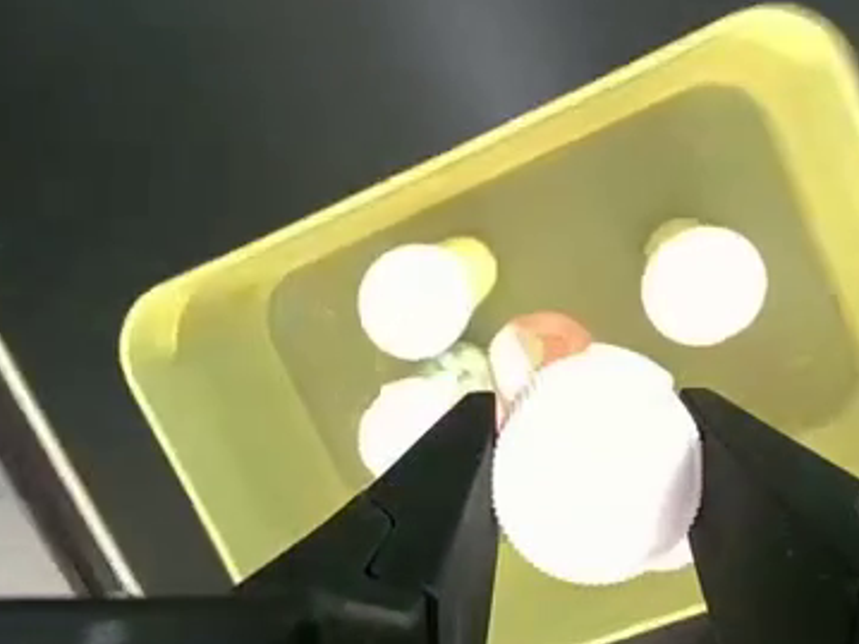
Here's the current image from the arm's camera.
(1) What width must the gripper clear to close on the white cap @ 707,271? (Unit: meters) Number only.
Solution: 0.029
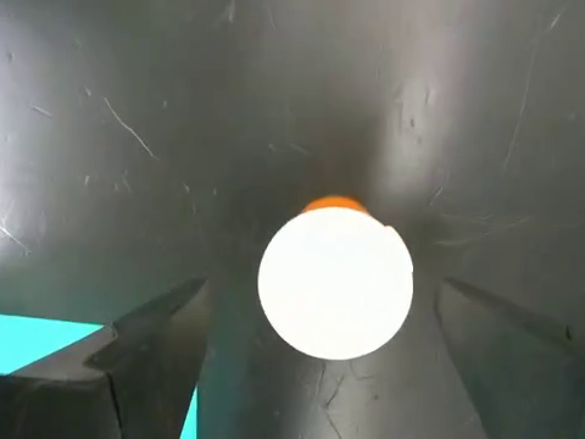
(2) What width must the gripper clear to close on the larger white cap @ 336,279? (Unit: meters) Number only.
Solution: 0.040
